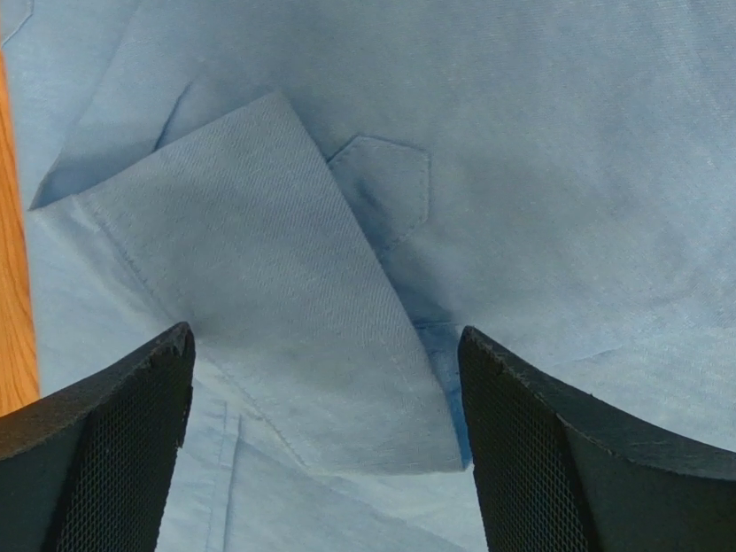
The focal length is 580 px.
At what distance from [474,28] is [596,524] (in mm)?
102

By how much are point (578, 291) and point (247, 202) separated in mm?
92

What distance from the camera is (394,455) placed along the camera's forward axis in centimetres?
18.8

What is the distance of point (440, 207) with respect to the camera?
0.498ft

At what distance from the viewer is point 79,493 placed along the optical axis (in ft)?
0.256

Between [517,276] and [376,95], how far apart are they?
6.0 cm

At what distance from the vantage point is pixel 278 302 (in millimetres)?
170

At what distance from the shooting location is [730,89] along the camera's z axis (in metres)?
0.124

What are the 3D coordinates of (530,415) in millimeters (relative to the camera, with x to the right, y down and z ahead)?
(27, 23, 97)

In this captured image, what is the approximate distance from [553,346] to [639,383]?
25mm

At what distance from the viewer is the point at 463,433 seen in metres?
0.183

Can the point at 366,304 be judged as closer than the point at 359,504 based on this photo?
Yes

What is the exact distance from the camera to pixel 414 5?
129mm

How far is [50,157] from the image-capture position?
0.173 meters

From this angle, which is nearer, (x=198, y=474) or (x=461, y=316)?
(x=461, y=316)

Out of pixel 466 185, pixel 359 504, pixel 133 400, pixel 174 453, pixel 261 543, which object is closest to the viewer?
pixel 133 400

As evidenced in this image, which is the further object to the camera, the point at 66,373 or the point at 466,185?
the point at 66,373

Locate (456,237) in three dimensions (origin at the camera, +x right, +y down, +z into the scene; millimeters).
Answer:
(23, -10, 155)

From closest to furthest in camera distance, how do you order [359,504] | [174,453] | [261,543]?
[174,453] → [359,504] → [261,543]

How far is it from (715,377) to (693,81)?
0.079 meters

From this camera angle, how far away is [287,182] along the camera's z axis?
15.4 centimetres

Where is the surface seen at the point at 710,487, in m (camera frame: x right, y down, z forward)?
(0.030, 0.019, 0.053)
